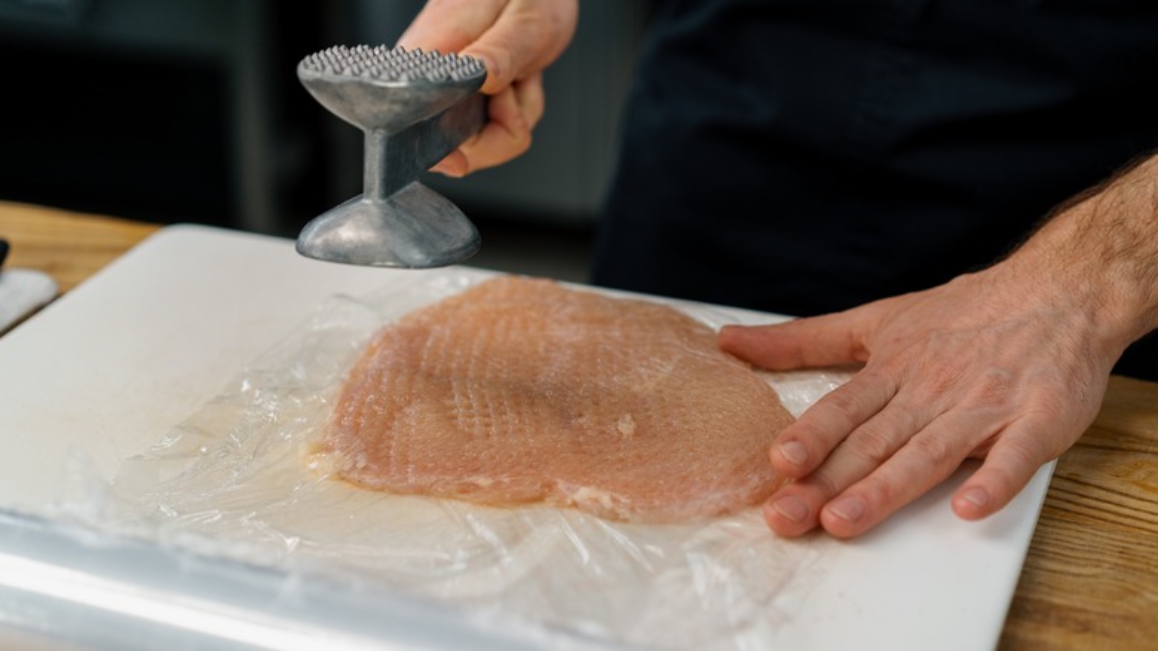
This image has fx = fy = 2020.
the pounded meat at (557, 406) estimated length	8.4in
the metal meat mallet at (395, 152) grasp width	2.8in
